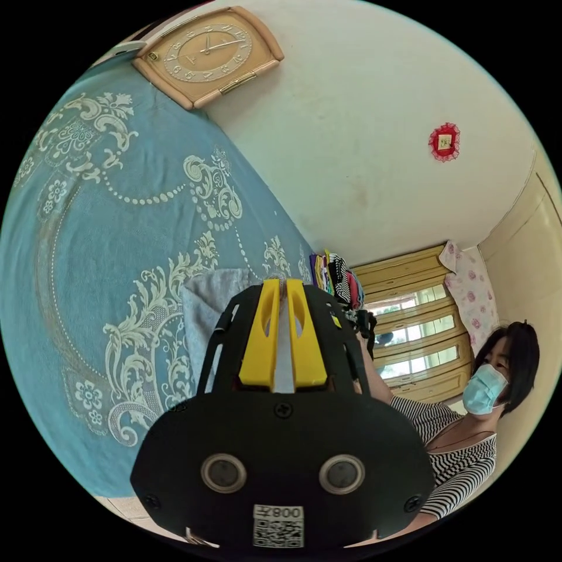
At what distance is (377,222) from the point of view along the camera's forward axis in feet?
3.789

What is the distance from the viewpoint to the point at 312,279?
1239 millimetres

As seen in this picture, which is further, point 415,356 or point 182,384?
point 415,356

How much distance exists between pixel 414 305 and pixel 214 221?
6.858 ft

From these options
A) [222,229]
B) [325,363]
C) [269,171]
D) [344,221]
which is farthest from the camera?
[344,221]

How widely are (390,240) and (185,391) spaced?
187.7cm

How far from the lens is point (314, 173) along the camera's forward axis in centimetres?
73.5

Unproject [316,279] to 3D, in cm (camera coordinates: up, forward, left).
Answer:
(4.3, 123.3, -25.5)

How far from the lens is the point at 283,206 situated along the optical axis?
948 mm

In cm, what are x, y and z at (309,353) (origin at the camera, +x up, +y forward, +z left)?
(-3.1, 7.1, -1.2)

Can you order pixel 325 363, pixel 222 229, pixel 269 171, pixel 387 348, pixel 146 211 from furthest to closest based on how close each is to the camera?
pixel 387 348, pixel 269 171, pixel 222 229, pixel 146 211, pixel 325 363

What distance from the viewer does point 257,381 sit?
0.199 ft

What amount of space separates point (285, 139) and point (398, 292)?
1.860 meters

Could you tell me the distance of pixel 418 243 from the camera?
1493 millimetres

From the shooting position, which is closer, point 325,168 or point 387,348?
point 325,168

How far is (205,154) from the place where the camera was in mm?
376

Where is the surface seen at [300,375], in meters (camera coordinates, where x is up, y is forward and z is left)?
(-0.038, 0.063, -0.007)

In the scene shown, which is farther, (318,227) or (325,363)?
(318,227)

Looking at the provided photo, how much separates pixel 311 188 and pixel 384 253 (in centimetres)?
137.0

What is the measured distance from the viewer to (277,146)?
57.6cm

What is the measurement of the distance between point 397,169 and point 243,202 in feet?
2.975

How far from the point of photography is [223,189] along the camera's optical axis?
442mm

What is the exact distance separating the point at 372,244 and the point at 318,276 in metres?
0.767
